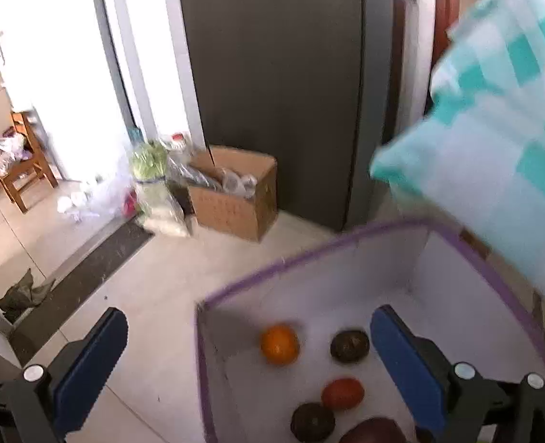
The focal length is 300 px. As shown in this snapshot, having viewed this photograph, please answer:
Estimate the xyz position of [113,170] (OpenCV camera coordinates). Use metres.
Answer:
(-0.732, -0.240, 1.214)

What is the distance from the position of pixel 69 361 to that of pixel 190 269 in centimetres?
91.2

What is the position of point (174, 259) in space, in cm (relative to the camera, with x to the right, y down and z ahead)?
(-33.7, 13.2, 97.3)

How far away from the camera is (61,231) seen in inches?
44.79

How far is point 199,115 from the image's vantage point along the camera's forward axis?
1026mm

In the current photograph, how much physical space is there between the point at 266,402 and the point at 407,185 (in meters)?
0.248

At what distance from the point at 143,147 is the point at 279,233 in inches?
24.19

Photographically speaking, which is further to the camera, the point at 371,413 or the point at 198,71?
the point at 198,71

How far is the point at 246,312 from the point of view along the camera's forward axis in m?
0.263

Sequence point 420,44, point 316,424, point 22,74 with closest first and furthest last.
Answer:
point 316,424, point 420,44, point 22,74

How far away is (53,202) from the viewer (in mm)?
1315

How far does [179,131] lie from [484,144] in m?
1.094

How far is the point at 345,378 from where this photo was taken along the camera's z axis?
25.7cm

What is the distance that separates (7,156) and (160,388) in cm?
150.9

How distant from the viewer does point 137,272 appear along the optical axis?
3.059 ft

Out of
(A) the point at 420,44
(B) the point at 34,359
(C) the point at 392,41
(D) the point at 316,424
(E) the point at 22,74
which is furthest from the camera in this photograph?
(E) the point at 22,74

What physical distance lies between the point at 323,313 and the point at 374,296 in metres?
0.072

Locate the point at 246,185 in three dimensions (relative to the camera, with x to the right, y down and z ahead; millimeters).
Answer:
(-82, -115, 950)

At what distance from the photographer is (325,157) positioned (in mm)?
875

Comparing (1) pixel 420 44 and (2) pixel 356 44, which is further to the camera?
(1) pixel 420 44

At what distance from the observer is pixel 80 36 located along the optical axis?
2.834 ft

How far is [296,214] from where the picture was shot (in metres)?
1.092

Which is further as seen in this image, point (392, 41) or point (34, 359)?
point (34, 359)
